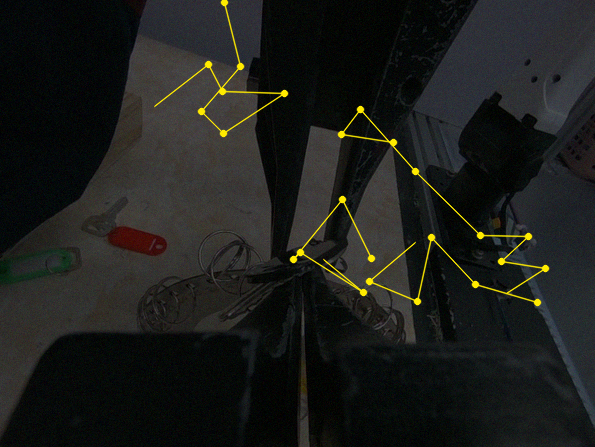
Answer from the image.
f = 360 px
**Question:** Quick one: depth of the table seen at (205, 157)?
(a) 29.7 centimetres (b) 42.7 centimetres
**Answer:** (b) 42.7 centimetres

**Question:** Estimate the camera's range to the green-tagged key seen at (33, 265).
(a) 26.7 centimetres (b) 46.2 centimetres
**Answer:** (a) 26.7 centimetres

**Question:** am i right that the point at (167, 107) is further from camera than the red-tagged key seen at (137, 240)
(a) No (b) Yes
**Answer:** (b) Yes

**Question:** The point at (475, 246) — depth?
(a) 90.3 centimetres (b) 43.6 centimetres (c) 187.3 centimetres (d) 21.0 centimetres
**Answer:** (b) 43.6 centimetres

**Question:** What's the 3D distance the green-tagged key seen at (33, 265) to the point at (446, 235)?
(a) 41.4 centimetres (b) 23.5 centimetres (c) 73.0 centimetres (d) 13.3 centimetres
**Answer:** (a) 41.4 centimetres

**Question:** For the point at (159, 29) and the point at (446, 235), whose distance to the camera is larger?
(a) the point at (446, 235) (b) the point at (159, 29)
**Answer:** (b) the point at (159, 29)

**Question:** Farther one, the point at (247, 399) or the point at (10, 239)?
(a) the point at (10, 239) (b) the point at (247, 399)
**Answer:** (a) the point at (10, 239)

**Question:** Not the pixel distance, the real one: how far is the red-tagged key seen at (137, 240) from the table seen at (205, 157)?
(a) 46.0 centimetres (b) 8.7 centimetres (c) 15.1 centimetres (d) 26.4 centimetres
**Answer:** (c) 15.1 centimetres

